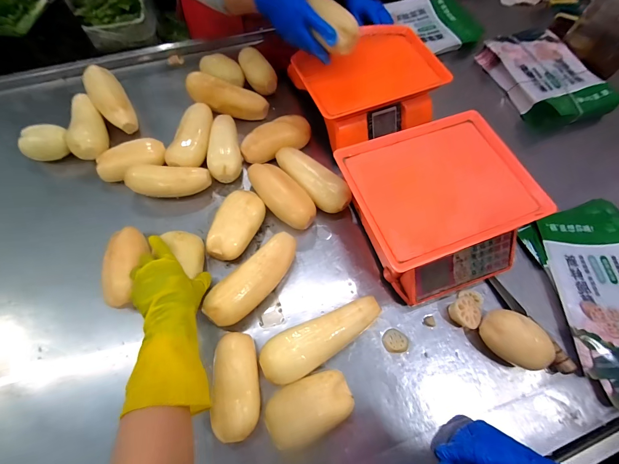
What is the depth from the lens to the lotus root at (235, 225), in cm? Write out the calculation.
Opposite edges: (255, 192), (213, 257)
Actual size parallel to the image plane ~ 14.5 cm
Apparent size = sqrt((255 - 213)**2 + (257 - 192)**2) = 77 px
Focal length ~ 290 px
Depth = focal length * actual size / apparent size = 290 * 14.5 / 77 = 54.6 cm
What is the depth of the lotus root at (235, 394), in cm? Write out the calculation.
Opposite edges: (235, 332), (235, 443)
Actual size parallel to the image plane ~ 16.8 cm
Apparent size = 443 - 332 = 111 px
Depth = focal length * actual size / apparent size = 290 * 16.8 / 111 = 43.9 cm
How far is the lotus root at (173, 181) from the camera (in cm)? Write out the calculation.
Opposite edges: (124, 179), (211, 184)
Actual size parallel to the image plane ~ 17.6 cm
Apparent size = sqrt((211 - 124)**2 + (184 - 179)**2) = 87 px
Depth = focal length * actual size / apparent size = 290 * 17.6 / 87 = 58.7 cm
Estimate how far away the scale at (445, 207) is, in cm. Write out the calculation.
Opposite edges: (383, 275), (555, 204)
Actual size parallel to the image plane ~ 33.7 cm
Apparent size = sqrt((555 - 383)**2 + (275 - 204)**2) = 186 px
Depth = focal length * actual size / apparent size = 290 * 33.7 / 186 = 52.5 cm
